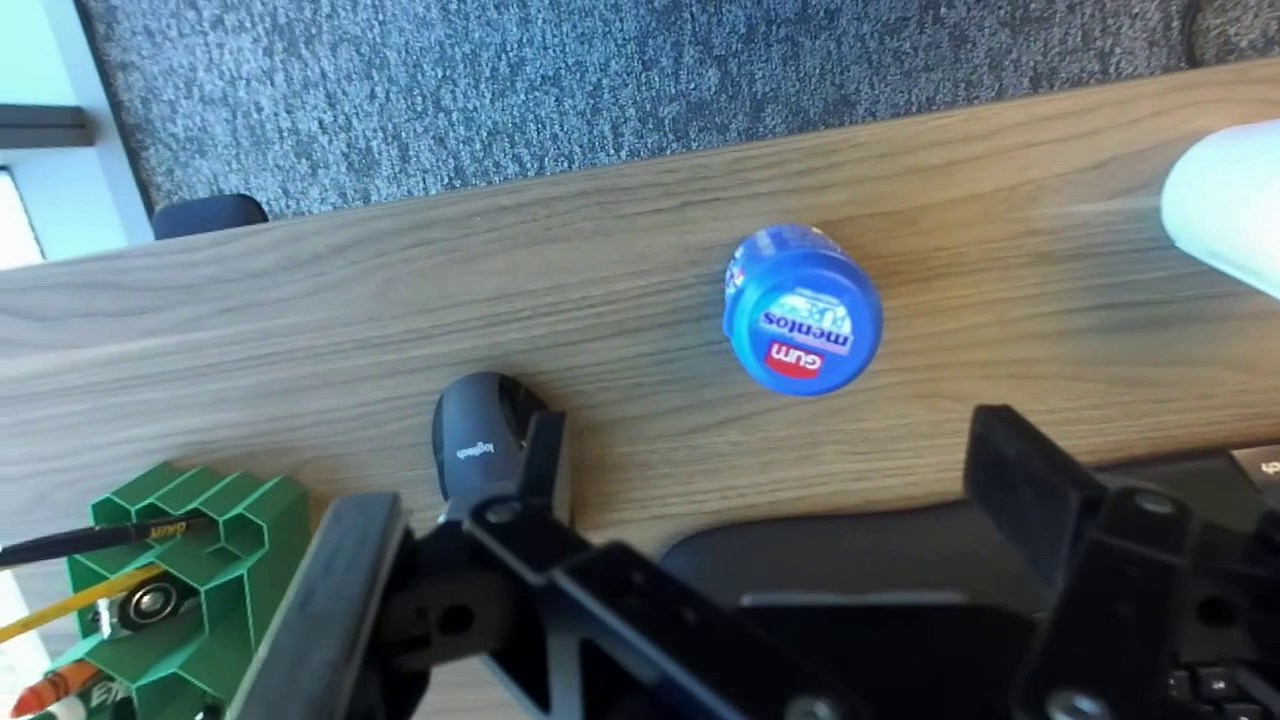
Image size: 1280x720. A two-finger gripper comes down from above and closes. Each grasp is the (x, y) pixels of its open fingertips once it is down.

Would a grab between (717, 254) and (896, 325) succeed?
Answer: Yes

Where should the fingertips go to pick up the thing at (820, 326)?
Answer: [[705, 341], [896, 273]]

